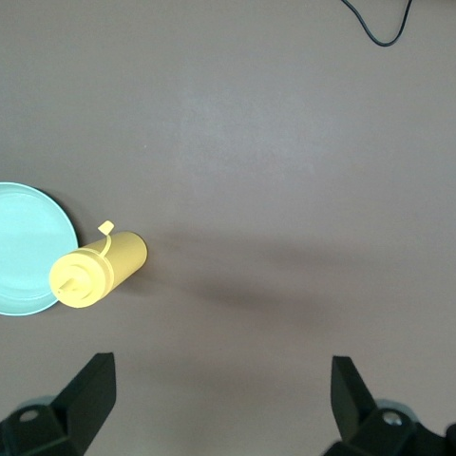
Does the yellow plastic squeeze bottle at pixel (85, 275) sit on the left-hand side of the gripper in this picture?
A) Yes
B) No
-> A)
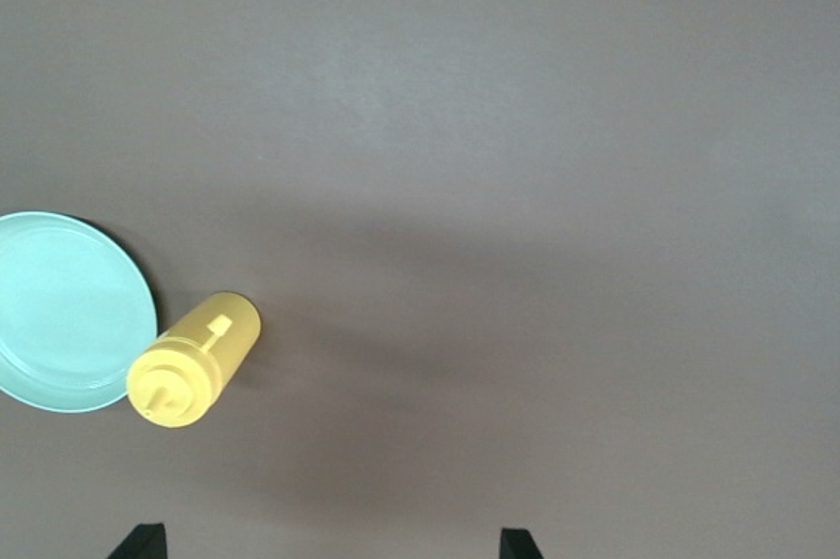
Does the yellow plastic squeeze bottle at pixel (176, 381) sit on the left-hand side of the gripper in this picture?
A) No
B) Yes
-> B)
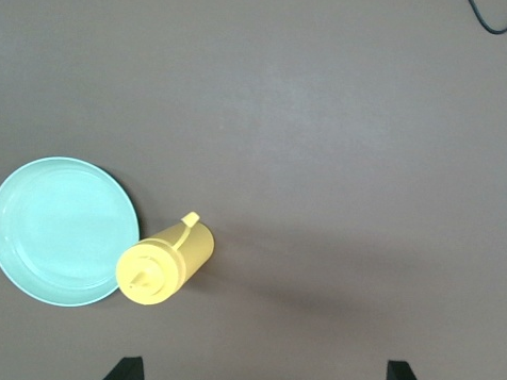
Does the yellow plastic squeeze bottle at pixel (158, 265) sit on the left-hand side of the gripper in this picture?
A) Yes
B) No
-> A)
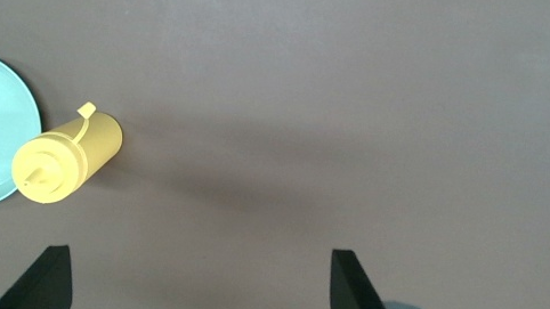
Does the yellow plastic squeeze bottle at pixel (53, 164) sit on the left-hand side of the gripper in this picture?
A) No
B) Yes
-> B)
